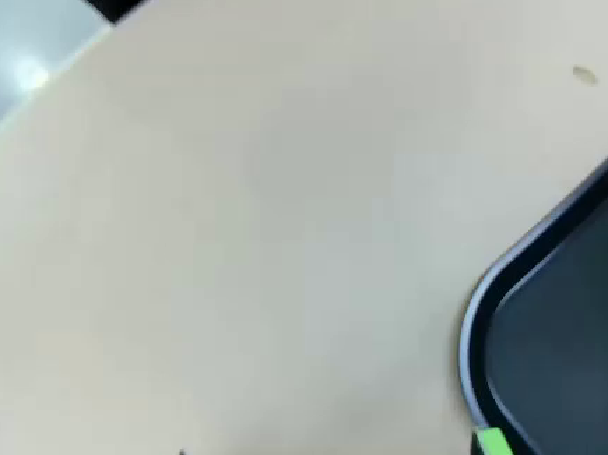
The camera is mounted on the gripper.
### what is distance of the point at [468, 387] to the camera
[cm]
21.8

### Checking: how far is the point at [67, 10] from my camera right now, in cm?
146.8

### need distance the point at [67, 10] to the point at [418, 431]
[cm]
171.1

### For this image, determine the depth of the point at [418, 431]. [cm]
22.1

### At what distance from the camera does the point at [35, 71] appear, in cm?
142.2

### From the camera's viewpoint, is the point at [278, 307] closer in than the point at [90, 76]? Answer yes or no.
Yes

